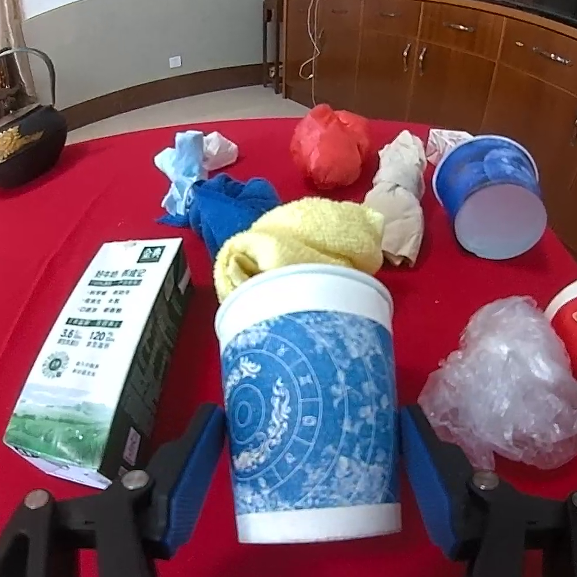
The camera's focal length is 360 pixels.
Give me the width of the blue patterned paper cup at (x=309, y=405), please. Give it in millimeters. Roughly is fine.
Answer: 55
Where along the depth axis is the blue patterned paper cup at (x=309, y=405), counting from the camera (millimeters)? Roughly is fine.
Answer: 96
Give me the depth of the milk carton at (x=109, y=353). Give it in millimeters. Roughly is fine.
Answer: 131
